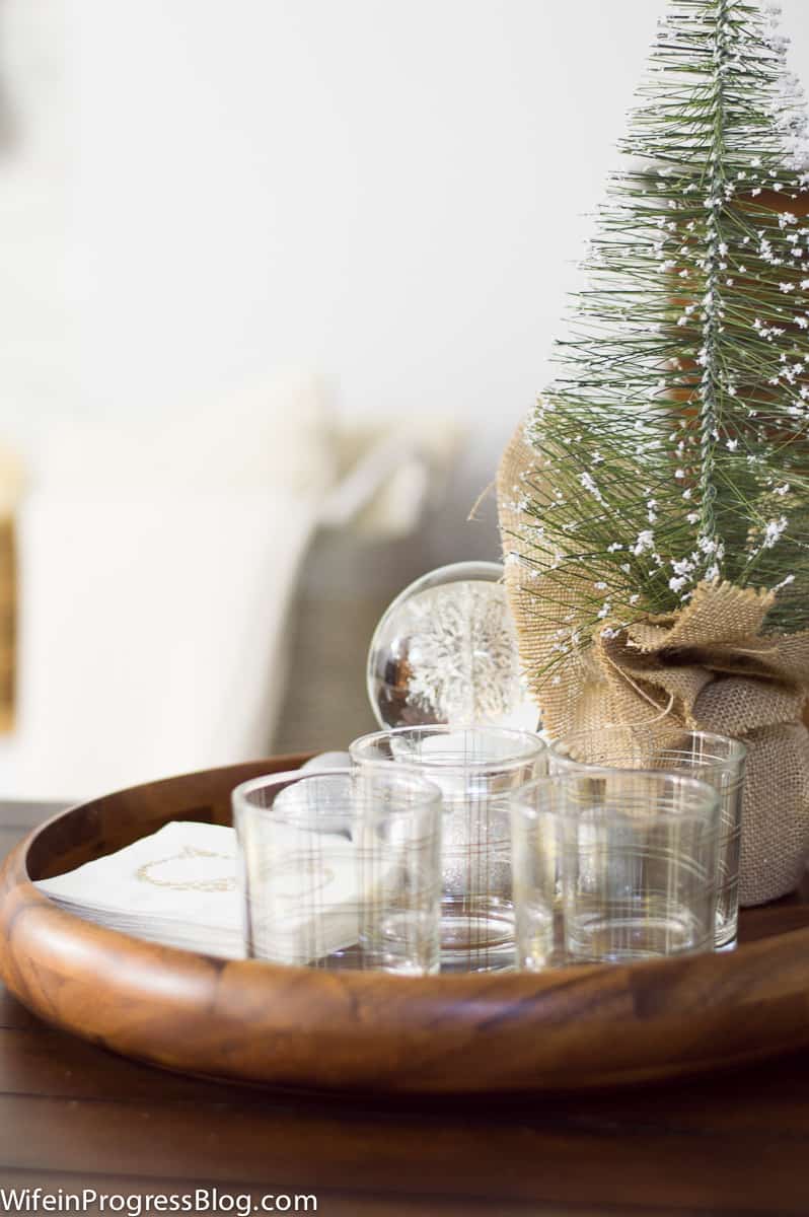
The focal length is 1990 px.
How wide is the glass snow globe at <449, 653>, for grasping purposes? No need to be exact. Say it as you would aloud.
eight centimetres
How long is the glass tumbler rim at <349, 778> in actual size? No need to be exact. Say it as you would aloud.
eight centimetres
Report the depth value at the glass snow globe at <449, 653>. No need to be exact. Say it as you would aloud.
ninety-nine centimetres
